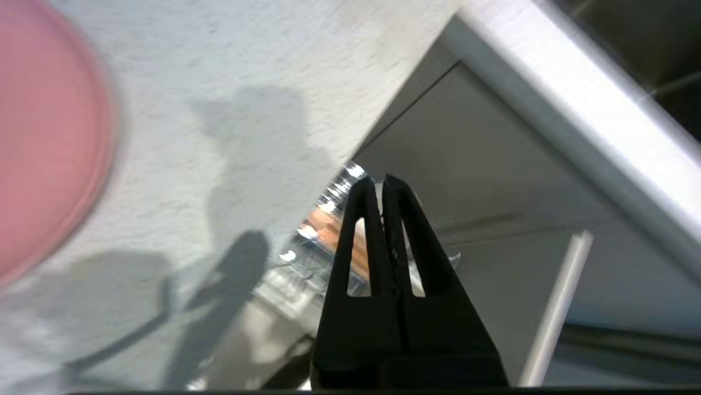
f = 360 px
- the pink plate @ (44,136) depth from viewpoint: 23.0 cm
- the surface at (193,48) depth from viewpoint: 27.3 cm
- the surface at (367,64) depth from viewpoint: 32.5 cm
